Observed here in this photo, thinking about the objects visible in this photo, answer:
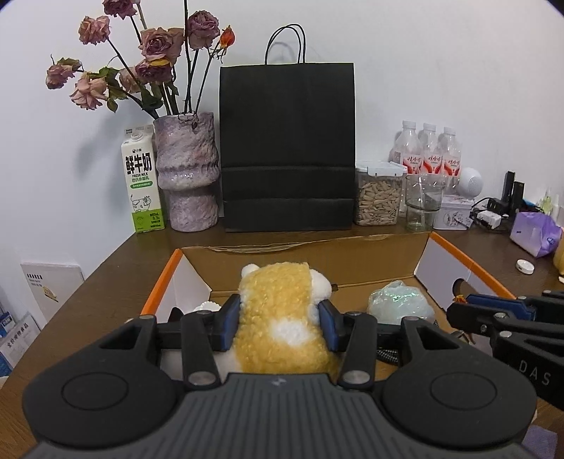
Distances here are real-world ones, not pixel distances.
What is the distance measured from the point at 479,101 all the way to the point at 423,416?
0.83m

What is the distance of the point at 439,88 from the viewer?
1.675 feet

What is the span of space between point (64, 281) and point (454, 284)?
1.14m

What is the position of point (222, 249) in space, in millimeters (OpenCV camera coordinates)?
(-69, 16, 311)

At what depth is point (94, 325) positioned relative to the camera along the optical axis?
26.9cm

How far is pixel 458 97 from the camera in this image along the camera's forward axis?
1.689 ft

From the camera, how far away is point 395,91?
0.53m

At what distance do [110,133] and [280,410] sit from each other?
75.2cm

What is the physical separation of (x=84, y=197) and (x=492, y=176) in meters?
1.24

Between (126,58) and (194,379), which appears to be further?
(126,58)

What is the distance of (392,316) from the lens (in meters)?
0.22

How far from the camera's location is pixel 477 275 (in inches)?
9.13

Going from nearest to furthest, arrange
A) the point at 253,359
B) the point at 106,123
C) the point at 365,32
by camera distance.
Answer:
the point at 253,359
the point at 365,32
the point at 106,123

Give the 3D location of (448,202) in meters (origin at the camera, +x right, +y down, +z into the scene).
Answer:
(0.376, -0.074, 0.499)

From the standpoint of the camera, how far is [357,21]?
0.45m

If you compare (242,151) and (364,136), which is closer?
(242,151)

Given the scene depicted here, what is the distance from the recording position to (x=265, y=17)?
1.495 ft
